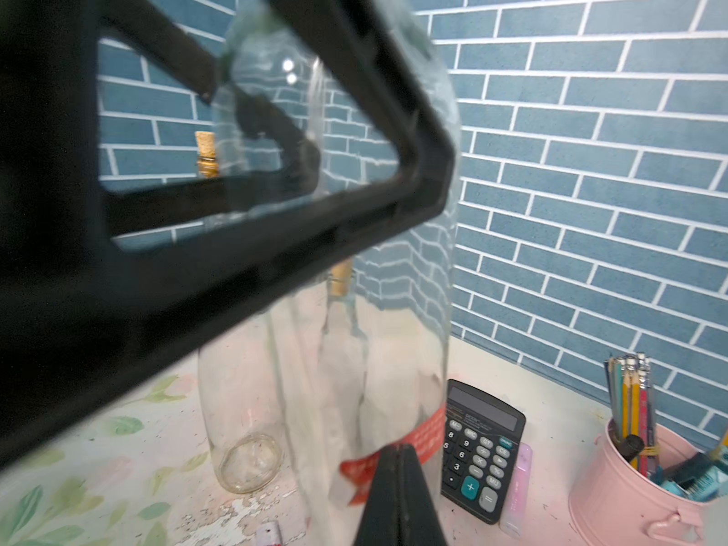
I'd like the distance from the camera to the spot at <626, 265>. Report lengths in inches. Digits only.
18.0
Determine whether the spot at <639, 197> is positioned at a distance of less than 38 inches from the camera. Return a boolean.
True
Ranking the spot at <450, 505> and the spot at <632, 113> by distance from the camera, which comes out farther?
spot at <632, 113>
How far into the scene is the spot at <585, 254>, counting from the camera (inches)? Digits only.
19.2
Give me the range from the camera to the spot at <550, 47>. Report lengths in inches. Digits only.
18.0
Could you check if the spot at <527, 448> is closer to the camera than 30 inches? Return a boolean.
True
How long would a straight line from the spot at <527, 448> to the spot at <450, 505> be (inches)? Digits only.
5.7
